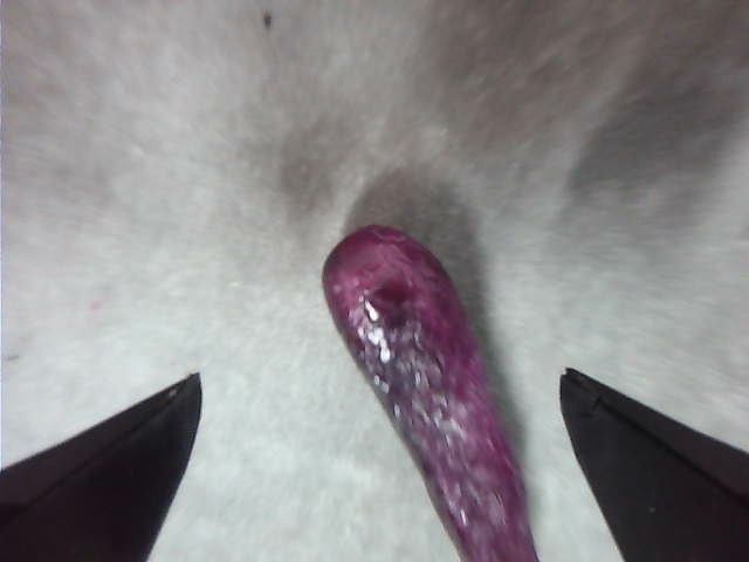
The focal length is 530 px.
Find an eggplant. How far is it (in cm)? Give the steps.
Location: (416, 375)
Edges: (392, 422), (485, 376)
Apparent size = √((485 - 392)² + (422 - 376)²) = 104 px
True size ≈ 3.4 cm
Depth = focal length × true size / apparent size = 530 × 3.4 / 104 = 17.3 cm
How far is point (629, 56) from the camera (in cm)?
18.6
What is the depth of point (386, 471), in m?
0.208
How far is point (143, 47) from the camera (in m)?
0.166
